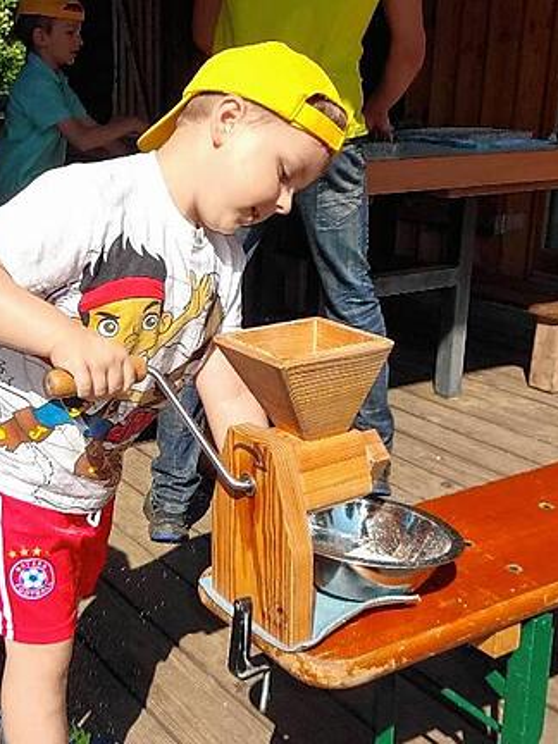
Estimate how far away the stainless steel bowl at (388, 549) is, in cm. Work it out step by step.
Edge pixels: (313, 565), (463, 539)
Real size ≈ 22.7 cm
Apparent size = sqrt((463 - 313)^2 + (565 - 539)^2) = 152 px
Focal length ≈ 1020 px
Depth = focal length * real size / apparent size = 1020 * 22.7 / 152 = 152.3 cm
